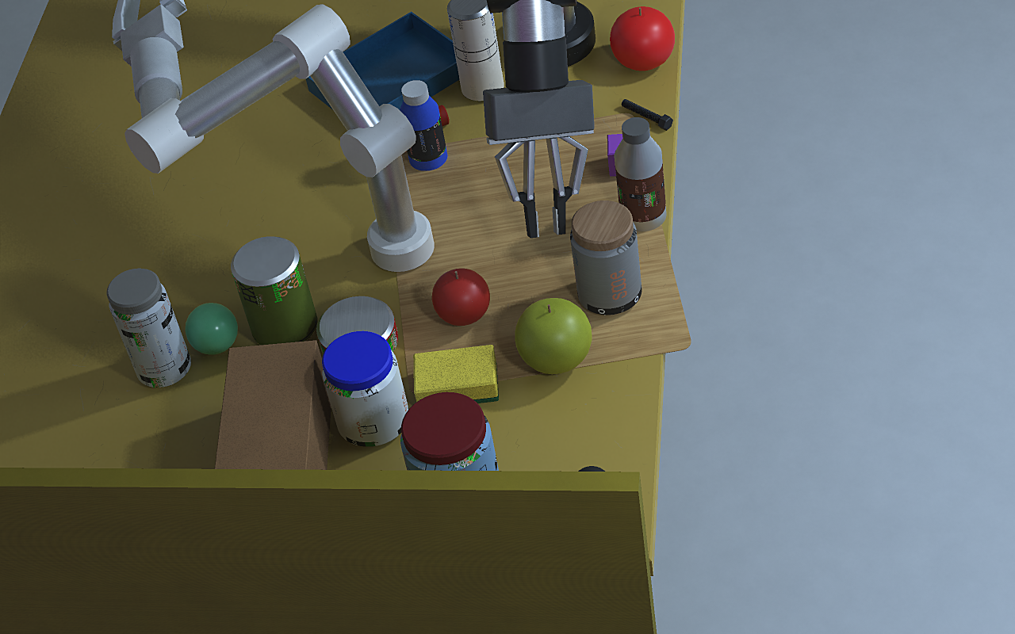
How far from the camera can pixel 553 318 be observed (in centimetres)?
189.7

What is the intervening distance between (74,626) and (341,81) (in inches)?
24.37

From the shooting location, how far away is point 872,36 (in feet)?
10.669

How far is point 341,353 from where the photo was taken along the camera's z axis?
1857 millimetres

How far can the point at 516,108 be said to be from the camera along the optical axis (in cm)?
189.0

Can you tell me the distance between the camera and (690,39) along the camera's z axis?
3.305 meters

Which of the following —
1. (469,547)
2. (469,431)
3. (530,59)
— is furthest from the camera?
(530,59)

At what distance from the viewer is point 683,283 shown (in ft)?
9.521

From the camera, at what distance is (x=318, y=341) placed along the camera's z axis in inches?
79.35

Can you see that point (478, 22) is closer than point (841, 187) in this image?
Yes

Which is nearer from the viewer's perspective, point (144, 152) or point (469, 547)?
point (469, 547)

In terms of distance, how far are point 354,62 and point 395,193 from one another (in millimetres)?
385

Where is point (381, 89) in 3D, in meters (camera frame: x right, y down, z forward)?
(-0.156, -0.284, 2.290)

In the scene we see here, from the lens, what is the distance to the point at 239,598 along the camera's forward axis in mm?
1685

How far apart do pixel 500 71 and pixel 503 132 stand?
365mm

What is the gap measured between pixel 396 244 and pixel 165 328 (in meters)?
0.279

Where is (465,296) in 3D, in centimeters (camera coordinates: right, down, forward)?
(-4.4, -2.2, 196.4)
